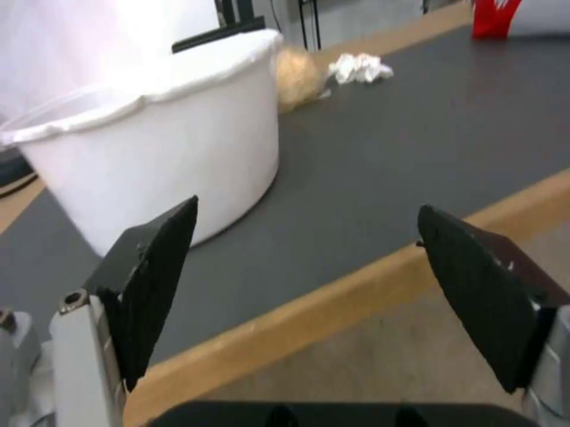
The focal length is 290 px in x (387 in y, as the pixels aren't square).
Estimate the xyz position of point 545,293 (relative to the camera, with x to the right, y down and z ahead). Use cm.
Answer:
(6.7, 1.5, 7.3)

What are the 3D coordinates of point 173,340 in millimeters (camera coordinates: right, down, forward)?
(-68, 57, 176)

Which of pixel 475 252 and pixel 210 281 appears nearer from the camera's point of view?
pixel 475 252

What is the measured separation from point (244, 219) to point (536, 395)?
0.213 m

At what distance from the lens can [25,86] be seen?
2.093 ft

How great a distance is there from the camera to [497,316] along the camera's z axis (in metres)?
0.084

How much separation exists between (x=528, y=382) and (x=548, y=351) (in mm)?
11

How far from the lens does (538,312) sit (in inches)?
2.79

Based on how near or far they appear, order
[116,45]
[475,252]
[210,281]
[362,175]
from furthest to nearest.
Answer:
[116,45] > [362,175] > [210,281] > [475,252]

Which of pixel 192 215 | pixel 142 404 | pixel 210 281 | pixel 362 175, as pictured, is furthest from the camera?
pixel 362 175

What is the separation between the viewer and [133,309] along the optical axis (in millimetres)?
77

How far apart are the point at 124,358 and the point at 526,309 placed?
106mm

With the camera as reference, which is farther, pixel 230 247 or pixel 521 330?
pixel 230 247

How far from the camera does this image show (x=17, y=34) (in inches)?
23.96

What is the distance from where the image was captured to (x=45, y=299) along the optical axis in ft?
0.787

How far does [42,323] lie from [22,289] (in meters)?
0.066

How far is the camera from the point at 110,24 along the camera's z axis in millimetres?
642

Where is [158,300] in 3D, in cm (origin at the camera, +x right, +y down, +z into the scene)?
(-4.0, 2.0, 9.2)

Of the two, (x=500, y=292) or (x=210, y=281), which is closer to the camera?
(x=500, y=292)

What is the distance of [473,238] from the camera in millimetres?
93

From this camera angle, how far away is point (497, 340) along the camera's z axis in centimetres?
8.4

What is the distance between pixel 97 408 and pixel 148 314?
3.2 cm

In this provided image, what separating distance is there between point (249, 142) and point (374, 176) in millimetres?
115
